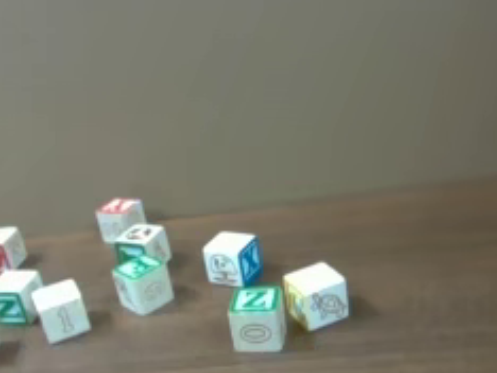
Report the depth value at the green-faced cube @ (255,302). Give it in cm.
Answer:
~43.0 centimetres
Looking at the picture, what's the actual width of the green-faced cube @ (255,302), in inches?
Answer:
~1.4 inches
